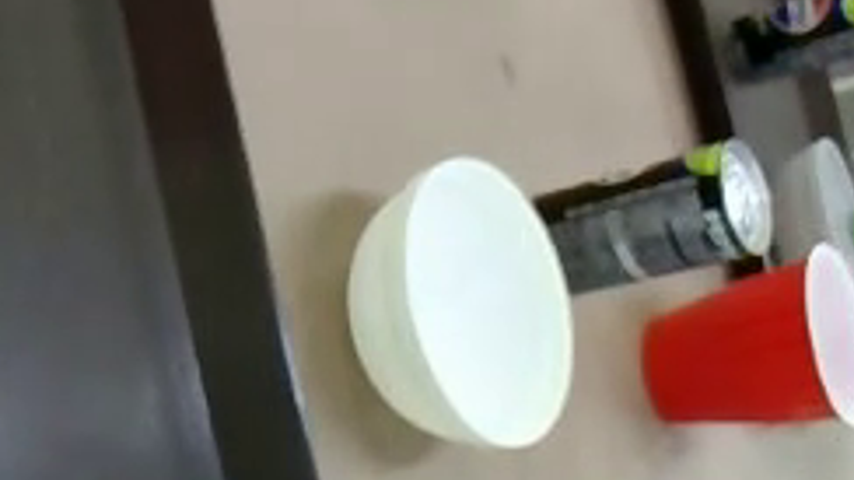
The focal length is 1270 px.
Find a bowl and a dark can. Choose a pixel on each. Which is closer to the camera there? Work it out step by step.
Bowl: pixel (463, 331), depth ≈ 46.9 cm
Dark can: pixel (680, 215), depth ≈ 53.4 cm
Depths: 46.9 < 53.4
Closer: bowl
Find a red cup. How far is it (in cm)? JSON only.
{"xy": [775, 348], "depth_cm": 59.8}
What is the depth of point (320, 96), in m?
0.493
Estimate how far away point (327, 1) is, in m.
0.504
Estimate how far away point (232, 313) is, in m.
0.425
